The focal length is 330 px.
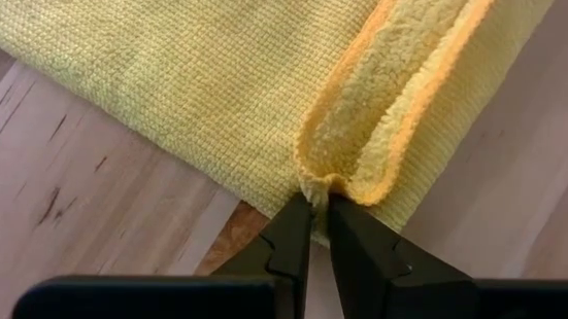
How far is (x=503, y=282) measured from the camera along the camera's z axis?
0.04m

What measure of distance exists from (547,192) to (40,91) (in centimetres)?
16.7

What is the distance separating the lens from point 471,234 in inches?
4.19

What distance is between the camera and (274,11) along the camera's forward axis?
105mm

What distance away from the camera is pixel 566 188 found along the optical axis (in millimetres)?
110

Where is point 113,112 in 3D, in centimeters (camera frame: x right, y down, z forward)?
(-5.1, -1.4, 10.2)

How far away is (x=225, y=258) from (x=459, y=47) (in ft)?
0.32

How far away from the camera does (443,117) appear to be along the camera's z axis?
0.10 meters

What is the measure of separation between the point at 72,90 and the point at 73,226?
42 millimetres

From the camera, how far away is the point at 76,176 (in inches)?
4.09

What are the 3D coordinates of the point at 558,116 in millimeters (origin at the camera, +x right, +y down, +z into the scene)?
(94, -15, 111)

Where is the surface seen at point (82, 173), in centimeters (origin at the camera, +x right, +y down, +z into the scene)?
(-6.2, 0.4, 10.4)

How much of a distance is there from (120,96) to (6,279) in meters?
0.06

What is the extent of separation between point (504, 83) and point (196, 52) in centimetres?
10.3

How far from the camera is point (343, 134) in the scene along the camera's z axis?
0.10 metres

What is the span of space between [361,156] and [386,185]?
0.01 meters

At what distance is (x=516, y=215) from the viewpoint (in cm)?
10.8

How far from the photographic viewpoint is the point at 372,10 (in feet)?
0.34
